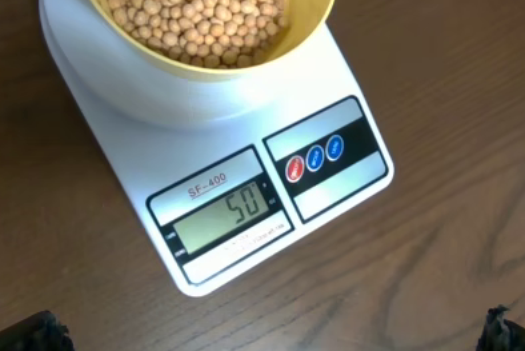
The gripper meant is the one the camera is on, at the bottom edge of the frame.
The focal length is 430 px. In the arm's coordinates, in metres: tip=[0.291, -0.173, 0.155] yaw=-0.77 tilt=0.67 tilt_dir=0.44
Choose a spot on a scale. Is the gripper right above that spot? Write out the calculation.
Scale: pixel (241, 175)
Spot straight below the gripper: (202, 295)
Offset right in the image ≈ 0.019 m
Offset up in the image ≈ 0.066 m
Image right, in the arm's axes = (cos(yaw), sin(yaw)) = (cos(-0.77), sin(-0.77)) = (0.718, -0.696)
Image up, in the arm's axes = (-sin(yaw), cos(yaw)) = (0.696, 0.718)
Move = offset right · image right + offset up · image up = 0.019 · (0.718, -0.696) + 0.066 · (0.696, 0.718) = (0.060, 0.034) m
Goal = tip + move = (0.291, -0.173) + (0.060, 0.034) = (0.351, -0.139) m
Distance to move = √(0.060² + 0.034²) = 0.069 m
Lined up (within 0.02 m)? 0.069 ≥ 0.02, so no
